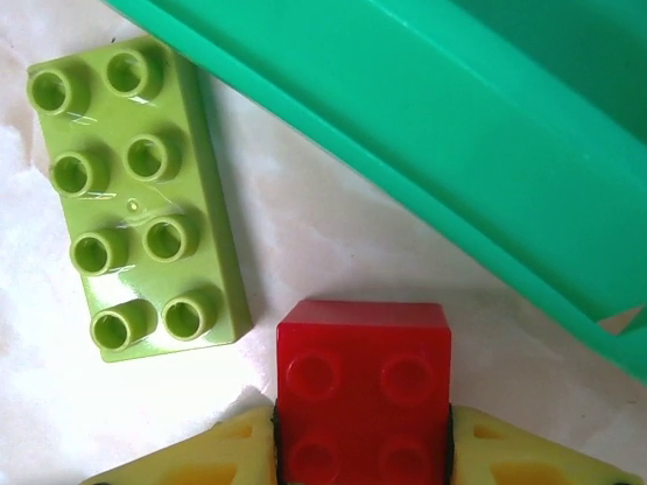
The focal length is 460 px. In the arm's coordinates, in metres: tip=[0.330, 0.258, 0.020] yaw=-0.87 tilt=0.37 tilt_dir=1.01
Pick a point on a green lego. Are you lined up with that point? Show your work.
Green lego: at (134, 175)
Spot straight below the gripper: (364, 434)
Gap right in the image ≈ -0.043 m
Gap up in the image ≈ 0.052 m
Image right, in the arm's axes = (cos(yaw), sin(yaw)) = (cos(-0.87), sin(-0.87)) = (0.645, -0.764)
Image up, in the arm's axes = (-sin(yaw), cos(yaw)) = (0.764, 0.645)
Move = gap right · image right + gap up · image up = -0.043 · (0.645, -0.764) + 0.052 · (0.764, 0.645) = (0.012, 0.066) m
Target = tip + move = (0.330, 0.258) + (0.012, 0.066) = (0.342, 0.324) m
Distance to move = √(0.012² + 0.066²) = 0.067 m
Lined up (within 0.02 m)? 0.067 ≥ 0.02, so no
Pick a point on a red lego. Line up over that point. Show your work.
Red lego: at (363, 366)
Spot straight below the gripper: (364, 434)
Gap right in the image ≈ 0.001 m
Gap up in the image ≈ 0.018 m
Image right, in the arm's axes = (cos(yaw), sin(yaw)) = (cos(-0.87), sin(-0.87)) = (0.645, -0.764)
Image up, in the arm's axes = (-sin(yaw), cos(yaw)) = (0.764, 0.645)
Move = gap right · image right + gap up · image up = 0.001 · (0.645, -0.764) + 0.018 · (0.764, 0.645) = (0.014, 0.011) m
Target = tip + move = (0.330, 0.258) + (0.014, 0.011) = (0.344, 0.269) m
Distance to move = √(0.014² + 0.011²) = 0.018 m
Lined up before the move (within 0.02 m)? 0.018 < 0.02, so yes
